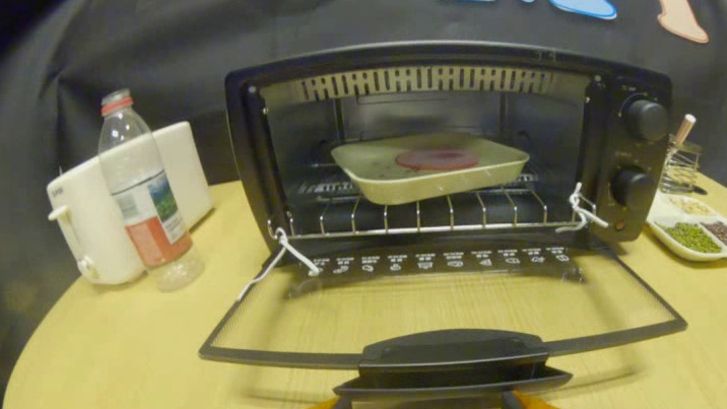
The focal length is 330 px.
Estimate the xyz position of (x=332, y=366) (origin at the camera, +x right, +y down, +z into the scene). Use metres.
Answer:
(-0.017, 0.085, 0.134)

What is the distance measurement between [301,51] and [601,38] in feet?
1.86

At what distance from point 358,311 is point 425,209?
108mm

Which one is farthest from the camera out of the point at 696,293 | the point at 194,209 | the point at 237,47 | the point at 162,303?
the point at 237,47

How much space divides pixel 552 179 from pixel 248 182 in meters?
0.27

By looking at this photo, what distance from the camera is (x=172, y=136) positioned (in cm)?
37.8

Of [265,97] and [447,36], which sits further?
[447,36]

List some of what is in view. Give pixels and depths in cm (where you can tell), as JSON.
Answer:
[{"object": "bench", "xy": [101, 375]}, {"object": "broad dark handle", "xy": [453, 360], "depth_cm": 12.0}, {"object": "pale shallow tray", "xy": [428, 166]}, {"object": "wire rack", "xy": [427, 214]}]

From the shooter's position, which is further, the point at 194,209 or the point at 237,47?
the point at 237,47

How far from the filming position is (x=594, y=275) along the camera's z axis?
0.699ft

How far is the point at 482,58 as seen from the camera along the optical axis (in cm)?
18.2

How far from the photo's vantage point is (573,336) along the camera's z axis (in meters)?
0.16

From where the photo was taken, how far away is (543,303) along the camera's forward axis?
0.20 m

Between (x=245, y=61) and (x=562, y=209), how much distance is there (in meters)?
0.57

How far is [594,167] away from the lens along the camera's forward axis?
21.1cm

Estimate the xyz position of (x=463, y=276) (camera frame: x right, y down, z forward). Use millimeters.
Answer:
(81, 66, 250)

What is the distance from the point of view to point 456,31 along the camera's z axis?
1.580 ft

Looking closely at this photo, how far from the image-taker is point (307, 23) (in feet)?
1.62
